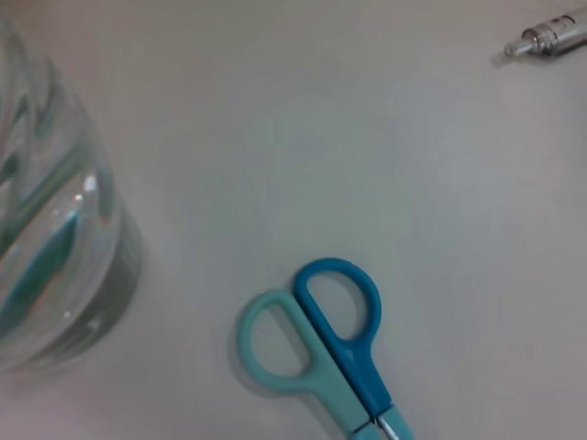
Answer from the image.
Which is nearest the camera out of pixel column 197, row 357 and pixel column 407, row 47?
pixel column 197, row 357
How distant is pixel column 197, row 357 from pixel column 182, row 354?
~0.5cm
Pixel column 135, row 73 to pixel column 407, row 47, how far?
~10.9cm
How far is pixel column 182, row 354 from where the picture was taken?
~18.6cm
Report the point-to-point distance between pixel column 207, row 41 and pixel column 171, row 116.
~3.4cm
